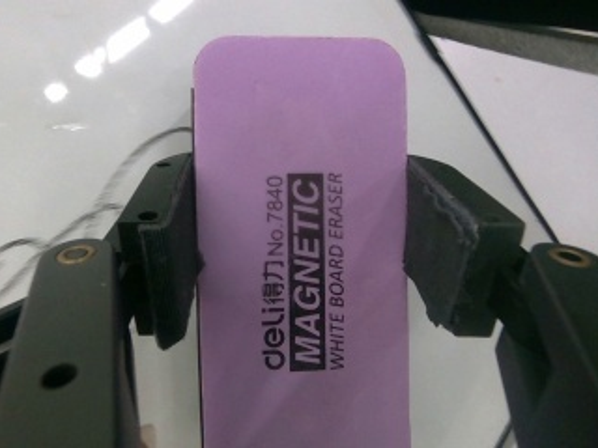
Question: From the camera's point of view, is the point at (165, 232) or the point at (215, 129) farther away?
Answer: The point at (215, 129) is farther.

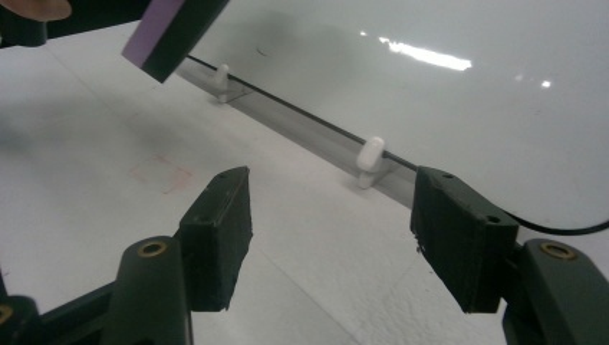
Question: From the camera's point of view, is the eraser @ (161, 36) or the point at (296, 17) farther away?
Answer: The point at (296, 17) is farther.

